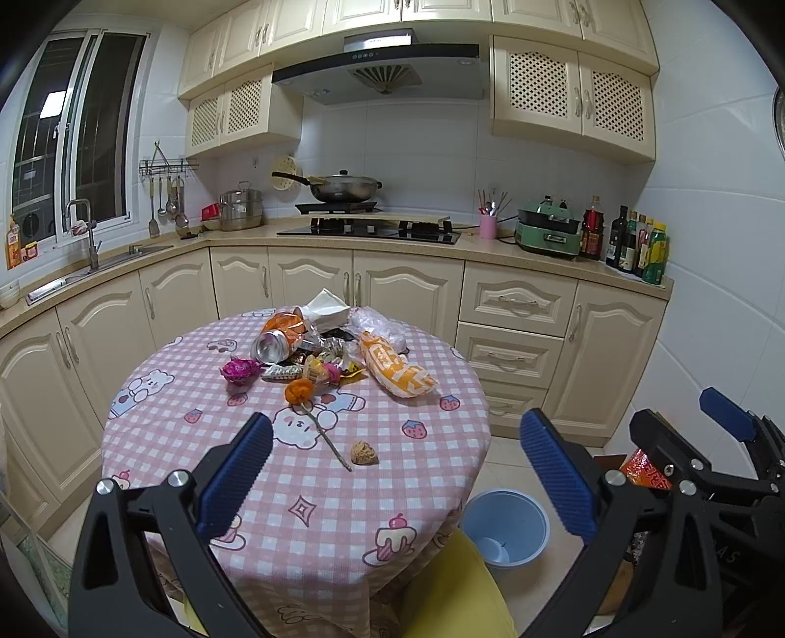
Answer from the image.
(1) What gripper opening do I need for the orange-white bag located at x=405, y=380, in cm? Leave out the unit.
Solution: 4.7
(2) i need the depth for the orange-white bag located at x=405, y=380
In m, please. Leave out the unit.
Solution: 0.364
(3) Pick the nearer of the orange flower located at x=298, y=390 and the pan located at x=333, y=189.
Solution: orange flower
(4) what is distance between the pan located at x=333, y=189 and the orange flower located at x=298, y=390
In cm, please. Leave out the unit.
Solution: 109.7
